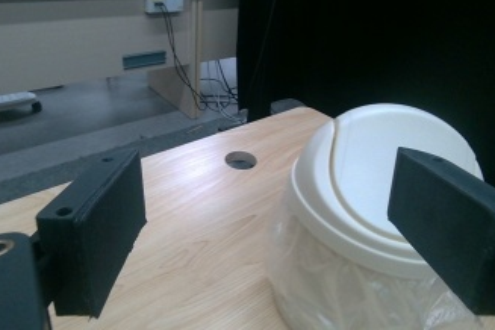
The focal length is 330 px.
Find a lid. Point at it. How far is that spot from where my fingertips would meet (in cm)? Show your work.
Where the fingertips would meet: pixel (261, 170), depth ≈ 11.4 cm
Lid: pixel (342, 168), depth ≈ 22.0 cm
Ahead = object depth − fingertip depth = 22.0 − 11.4 = 10.6 cm
Right of the fingertips ≈ 6.4 cm
Down from the fingertips ≈ 0.6 cm
Total distance = √(ahead² + right² + down²) = √(10.6² + 6.4² + 0.6²) = 12.4 cm
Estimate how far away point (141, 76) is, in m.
2.34
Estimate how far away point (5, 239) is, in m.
0.06
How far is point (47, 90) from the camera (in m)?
2.05
